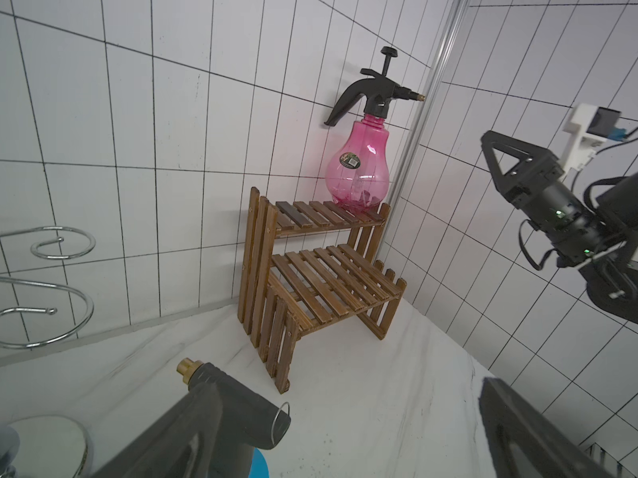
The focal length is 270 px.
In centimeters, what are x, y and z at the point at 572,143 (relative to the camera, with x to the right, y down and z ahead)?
(31.3, -11.0, 30.8)

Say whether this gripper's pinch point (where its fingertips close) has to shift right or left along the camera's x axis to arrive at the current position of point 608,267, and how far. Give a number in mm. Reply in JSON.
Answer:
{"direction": "right", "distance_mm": 334}

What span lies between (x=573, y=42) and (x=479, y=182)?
0.304 m

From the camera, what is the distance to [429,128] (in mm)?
755

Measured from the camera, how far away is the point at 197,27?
0.398 meters

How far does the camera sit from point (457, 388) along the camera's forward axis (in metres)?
0.584

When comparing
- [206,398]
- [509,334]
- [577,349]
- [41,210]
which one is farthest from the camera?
[509,334]

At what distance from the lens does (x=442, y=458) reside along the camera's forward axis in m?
0.453

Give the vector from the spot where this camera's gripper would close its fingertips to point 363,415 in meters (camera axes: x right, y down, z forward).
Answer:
(0.076, 0.255, 0.394)

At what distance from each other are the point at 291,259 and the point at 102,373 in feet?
1.178

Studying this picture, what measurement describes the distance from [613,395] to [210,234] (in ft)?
2.947

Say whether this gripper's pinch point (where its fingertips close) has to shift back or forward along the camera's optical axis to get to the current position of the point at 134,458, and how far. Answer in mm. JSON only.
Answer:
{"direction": "back", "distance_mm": 31}

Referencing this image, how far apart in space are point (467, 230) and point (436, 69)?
0.429m

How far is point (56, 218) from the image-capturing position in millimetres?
416

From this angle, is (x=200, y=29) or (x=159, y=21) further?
(x=200, y=29)

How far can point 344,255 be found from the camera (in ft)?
2.203

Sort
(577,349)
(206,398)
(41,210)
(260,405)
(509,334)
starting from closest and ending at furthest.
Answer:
(206,398), (260,405), (41,210), (577,349), (509,334)

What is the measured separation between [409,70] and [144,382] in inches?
34.03

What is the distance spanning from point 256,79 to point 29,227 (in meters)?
0.389

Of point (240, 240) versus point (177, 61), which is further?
point (240, 240)

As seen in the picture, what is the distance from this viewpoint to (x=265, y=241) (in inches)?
18.89

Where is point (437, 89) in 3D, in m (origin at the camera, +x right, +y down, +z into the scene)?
(0.334, -0.391, 0.730)

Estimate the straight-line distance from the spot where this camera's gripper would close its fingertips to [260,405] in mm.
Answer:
168

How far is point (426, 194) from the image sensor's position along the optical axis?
77.9 centimetres

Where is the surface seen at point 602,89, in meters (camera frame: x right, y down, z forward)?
(0.556, -0.276, 0.485)

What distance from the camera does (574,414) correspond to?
561 millimetres

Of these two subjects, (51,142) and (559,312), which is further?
(559,312)
